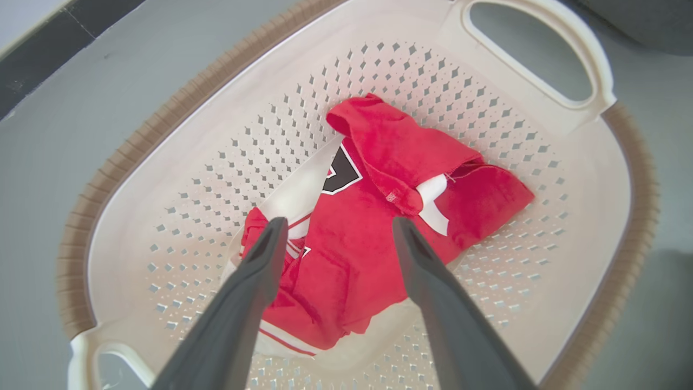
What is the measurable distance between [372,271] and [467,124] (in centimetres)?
14.5

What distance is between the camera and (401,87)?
0.233 meters

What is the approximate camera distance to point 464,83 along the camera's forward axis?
0.641 ft

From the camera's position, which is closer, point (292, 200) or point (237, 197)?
point (237, 197)

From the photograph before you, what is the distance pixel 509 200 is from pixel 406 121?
0.346 ft

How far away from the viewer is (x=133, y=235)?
0.461 feet

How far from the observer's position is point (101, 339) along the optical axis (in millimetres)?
109

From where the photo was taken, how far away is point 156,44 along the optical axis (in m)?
0.307

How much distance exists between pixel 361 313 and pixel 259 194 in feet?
0.440

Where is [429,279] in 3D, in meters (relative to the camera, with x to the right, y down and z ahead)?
(0.024, 0.026, 0.076)

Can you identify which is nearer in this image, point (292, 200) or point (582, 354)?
point (582, 354)

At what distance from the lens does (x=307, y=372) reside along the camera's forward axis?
20.7 centimetres

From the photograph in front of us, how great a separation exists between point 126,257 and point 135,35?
1.040ft

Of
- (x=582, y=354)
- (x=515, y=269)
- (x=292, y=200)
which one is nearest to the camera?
(x=582, y=354)

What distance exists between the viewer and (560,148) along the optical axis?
172mm

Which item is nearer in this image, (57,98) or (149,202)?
(149,202)

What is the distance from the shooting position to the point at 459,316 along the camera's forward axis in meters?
0.064

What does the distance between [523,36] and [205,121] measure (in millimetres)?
191

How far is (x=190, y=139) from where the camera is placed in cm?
14.3

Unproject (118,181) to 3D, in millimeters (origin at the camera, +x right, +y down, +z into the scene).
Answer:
(-109, -4, 123)

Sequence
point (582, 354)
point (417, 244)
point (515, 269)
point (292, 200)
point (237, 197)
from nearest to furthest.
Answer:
1. point (417, 244)
2. point (582, 354)
3. point (515, 269)
4. point (237, 197)
5. point (292, 200)

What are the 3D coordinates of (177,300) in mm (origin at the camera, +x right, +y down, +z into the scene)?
(-108, 71, 167)

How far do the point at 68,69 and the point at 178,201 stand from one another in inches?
11.93
